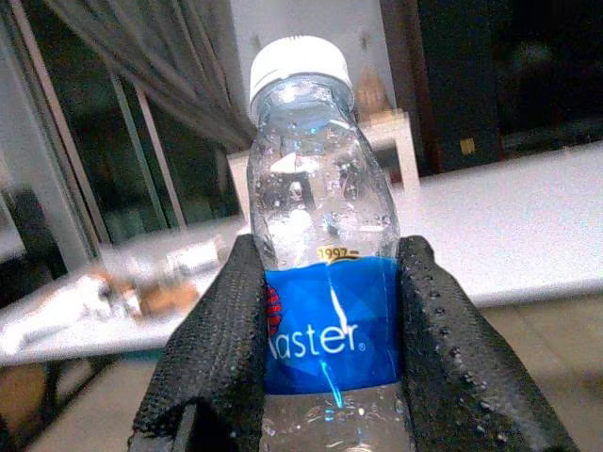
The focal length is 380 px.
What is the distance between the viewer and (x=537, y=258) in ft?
1.460

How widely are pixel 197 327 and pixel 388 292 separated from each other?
4.0 cm

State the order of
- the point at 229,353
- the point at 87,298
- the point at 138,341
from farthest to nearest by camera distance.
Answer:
the point at 87,298 → the point at 138,341 → the point at 229,353

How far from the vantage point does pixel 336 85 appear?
100mm

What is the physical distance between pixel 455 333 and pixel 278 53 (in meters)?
0.076

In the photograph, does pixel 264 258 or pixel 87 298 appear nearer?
pixel 264 258

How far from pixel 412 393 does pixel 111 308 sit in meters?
0.602

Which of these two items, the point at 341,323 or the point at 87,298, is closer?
the point at 341,323

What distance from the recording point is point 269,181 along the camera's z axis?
9.1 centimetres

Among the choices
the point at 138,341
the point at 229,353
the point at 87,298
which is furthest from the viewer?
the point at 87,298

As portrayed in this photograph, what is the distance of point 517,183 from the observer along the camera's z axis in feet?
2.586

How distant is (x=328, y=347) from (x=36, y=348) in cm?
58.8

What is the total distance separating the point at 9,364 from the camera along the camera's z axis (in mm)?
520

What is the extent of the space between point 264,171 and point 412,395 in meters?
0.059

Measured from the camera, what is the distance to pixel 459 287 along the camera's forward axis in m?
0.076

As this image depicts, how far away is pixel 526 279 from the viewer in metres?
0.405

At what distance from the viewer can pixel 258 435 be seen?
7.0cm

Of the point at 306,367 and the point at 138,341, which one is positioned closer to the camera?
the point at 306,367

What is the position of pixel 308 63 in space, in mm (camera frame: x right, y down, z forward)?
(2, -39, 95)

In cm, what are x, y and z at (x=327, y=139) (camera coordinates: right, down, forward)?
(0.7, -2.0, 9.3)

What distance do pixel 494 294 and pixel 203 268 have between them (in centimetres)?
50.0

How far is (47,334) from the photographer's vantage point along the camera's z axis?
0.552 metres

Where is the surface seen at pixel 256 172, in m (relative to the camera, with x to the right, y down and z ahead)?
(-0.011, -0.012, 0.095)
